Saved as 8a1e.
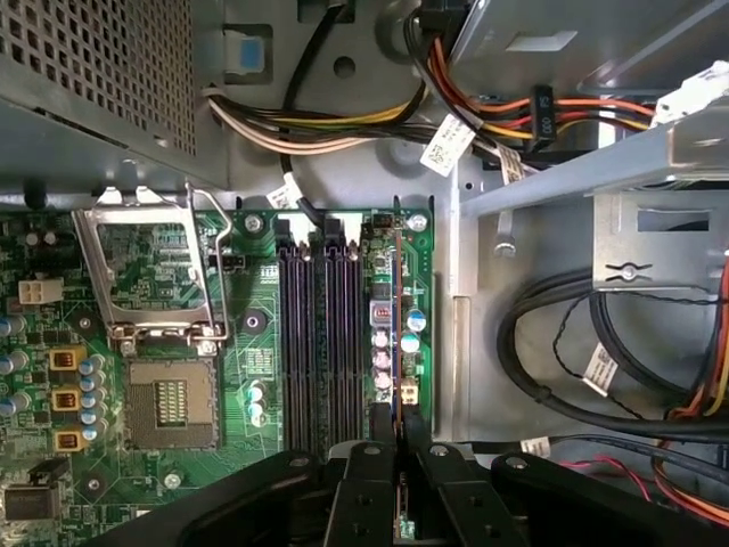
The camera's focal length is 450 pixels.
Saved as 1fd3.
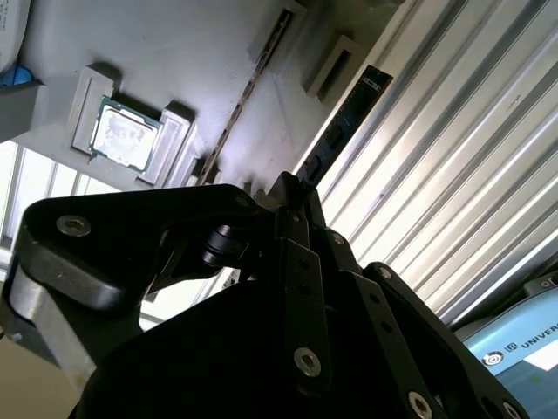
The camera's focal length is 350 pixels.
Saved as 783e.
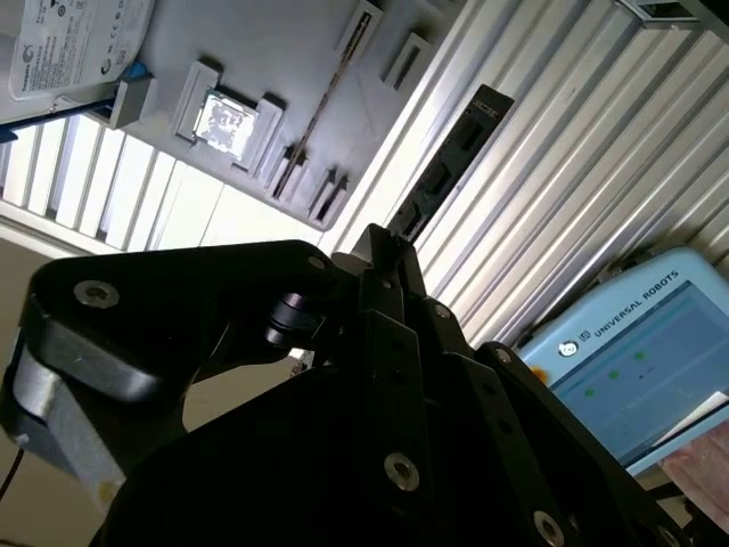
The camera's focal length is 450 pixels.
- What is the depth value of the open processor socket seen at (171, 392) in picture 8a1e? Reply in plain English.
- It's 20.2 centimetres away.
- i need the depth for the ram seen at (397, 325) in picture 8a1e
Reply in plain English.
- I'd say 19.5 centimetres.
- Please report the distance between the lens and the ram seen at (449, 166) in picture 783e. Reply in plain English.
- Looks like 13.8 centimetres.
